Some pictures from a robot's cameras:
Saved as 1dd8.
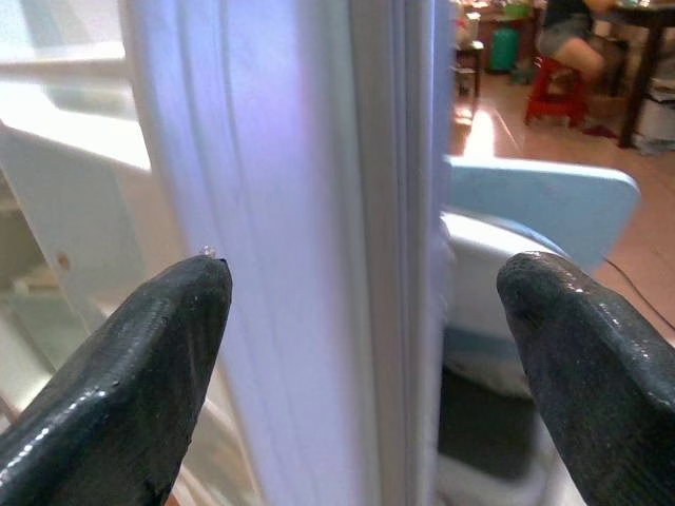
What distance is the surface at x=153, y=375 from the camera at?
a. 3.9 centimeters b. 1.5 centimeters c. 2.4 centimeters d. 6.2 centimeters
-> d. 6.2 centimeters
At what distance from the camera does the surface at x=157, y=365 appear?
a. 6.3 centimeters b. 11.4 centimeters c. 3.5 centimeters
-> a. 6.3 centimeters
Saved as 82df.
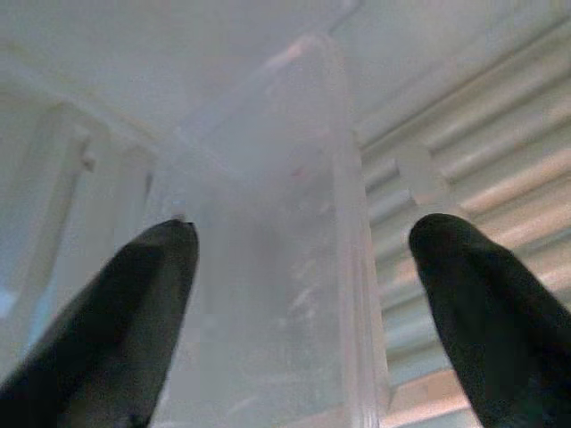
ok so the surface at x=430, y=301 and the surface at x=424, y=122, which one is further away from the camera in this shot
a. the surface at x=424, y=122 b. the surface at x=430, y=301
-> a. the surface at x=424, y=122
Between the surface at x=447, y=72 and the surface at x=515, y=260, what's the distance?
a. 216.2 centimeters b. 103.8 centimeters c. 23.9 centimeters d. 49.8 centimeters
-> c. 23.9 centimeters
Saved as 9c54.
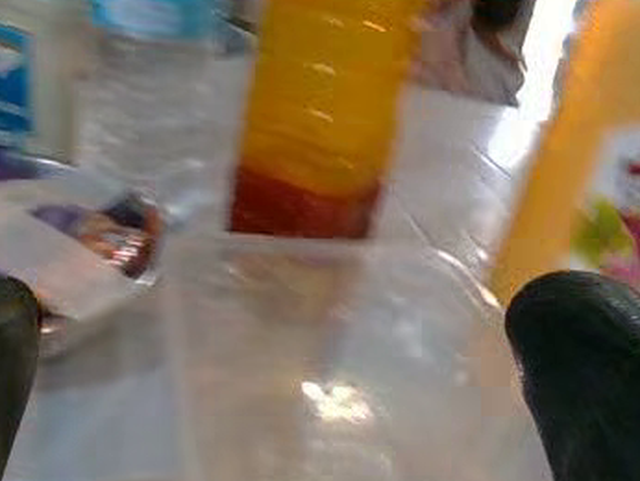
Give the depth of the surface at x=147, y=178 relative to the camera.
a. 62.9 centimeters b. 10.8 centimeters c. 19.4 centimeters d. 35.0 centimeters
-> d. 35.0 centimeters
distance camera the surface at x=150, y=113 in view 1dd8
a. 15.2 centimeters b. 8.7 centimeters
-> a. 15.2 centimeters
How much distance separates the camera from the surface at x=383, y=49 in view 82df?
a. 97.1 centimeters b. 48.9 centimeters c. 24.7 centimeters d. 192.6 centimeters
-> c. 24.7 centimeters
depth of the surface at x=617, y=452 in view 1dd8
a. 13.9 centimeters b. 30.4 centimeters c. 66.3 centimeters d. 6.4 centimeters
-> d. 6.4 centimeters
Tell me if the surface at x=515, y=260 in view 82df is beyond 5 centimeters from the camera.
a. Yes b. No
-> a. Yes
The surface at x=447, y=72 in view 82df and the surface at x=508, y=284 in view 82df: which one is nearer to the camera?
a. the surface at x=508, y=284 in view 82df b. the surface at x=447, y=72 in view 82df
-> a. the surface at x=508, y=284 in view 82df
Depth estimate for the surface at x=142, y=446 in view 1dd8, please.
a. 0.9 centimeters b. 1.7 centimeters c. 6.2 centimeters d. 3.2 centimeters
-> c. 6.2 centimeters
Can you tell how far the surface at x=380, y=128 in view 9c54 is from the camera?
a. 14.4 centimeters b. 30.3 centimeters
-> b. 30.3 centimeters
